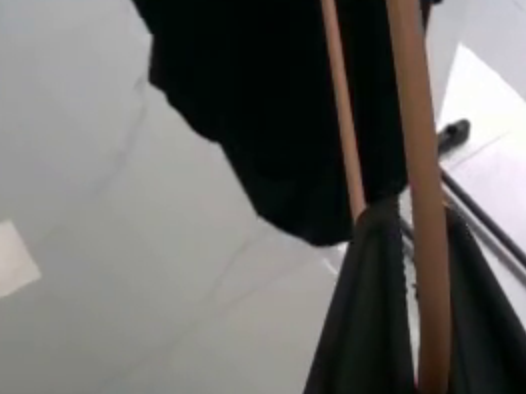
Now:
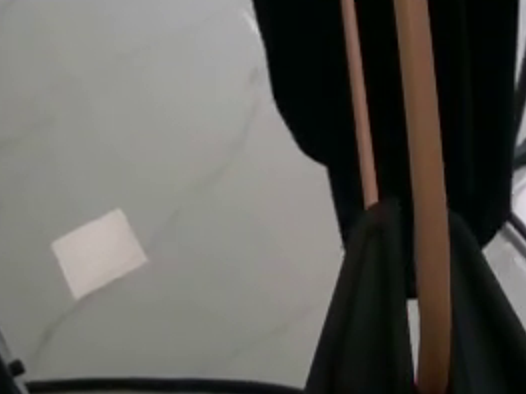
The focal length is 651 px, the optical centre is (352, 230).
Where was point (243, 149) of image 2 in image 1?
[129, 158]
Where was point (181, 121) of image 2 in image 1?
[62, 130]
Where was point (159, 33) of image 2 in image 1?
[37, 37]
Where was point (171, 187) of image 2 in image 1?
[51, 199]
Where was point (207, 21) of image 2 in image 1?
[90, 25]
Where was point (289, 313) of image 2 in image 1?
[179, 327]
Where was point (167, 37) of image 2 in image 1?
[46, 41]
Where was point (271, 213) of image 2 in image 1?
[159, 224]
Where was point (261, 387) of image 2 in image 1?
out of view
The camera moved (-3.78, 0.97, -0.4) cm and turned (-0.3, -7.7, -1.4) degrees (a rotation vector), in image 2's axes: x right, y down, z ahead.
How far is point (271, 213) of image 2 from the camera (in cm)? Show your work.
Same point in image 1: (159, 224)
Lens distortion: small
Without the rotation = (159, 224) rotated by (0.3, 7.7, 1.4) degrees = (251, 217)
Shift in x = 251 - 271 = -20 px
Pixels from centre = 251 - 352 = -101 px
Depth = (focal length * move right - pixels from centre * move ahead) / shift = (651 * (-3.78) - (-101) * (-0.4)) / (-20) = (-2460.78 - 40.4) / (-20) = -2501.18 / (-20) = 125.1 cm
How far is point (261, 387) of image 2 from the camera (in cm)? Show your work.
Same point in image 1: out of view, so can't triangulate
Depth by eye ≈ 105.9 cm
